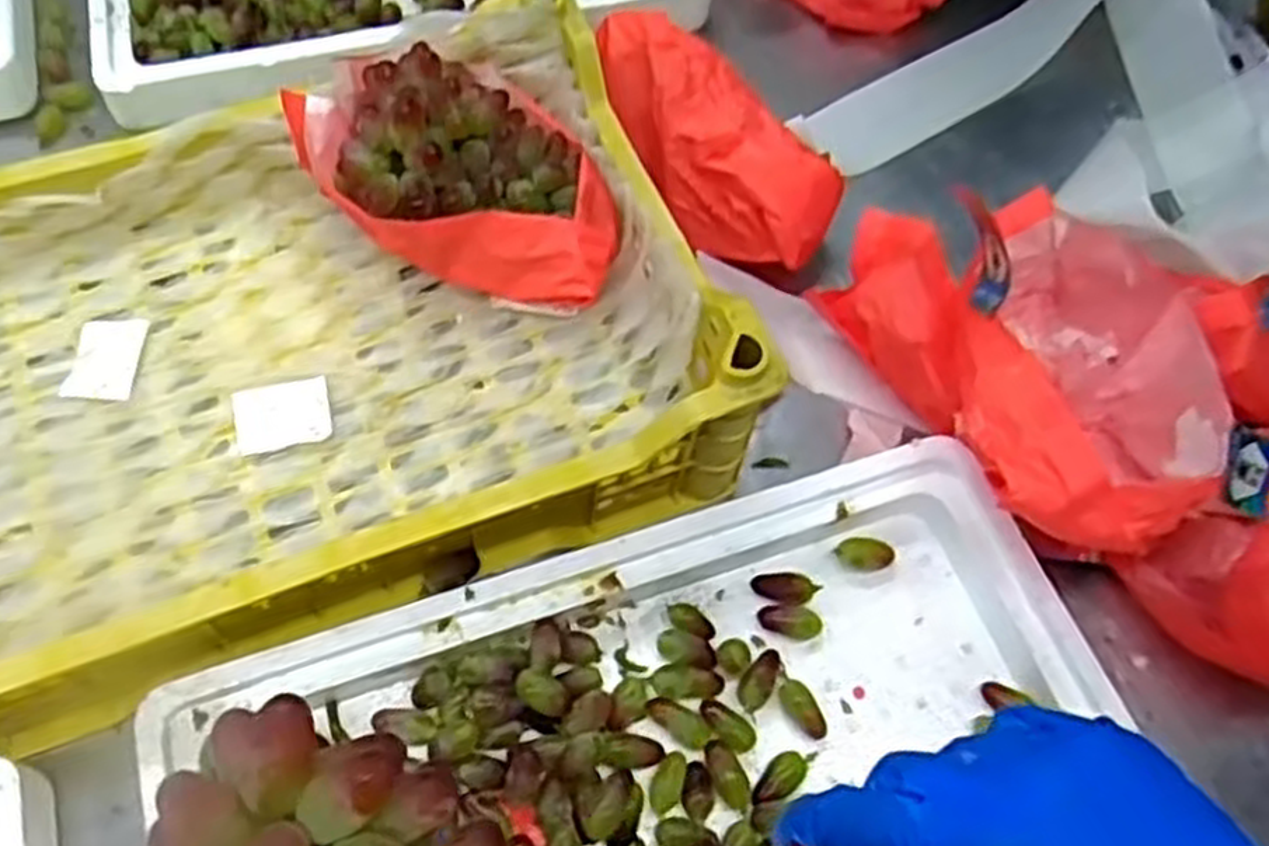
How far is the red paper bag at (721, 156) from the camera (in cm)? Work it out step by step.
Edge pixels: (597, 31), (820, 247)
True span ~ 20.0 cm
Span in the image = sqrt((820 - 597)**2 + (247 - 31)**2) = 310 px
Focal length ~ 1020 px
Distance from the camera = focal length * true span / span in the image = 1020 * 20.0 / 310 = 65.8 cm
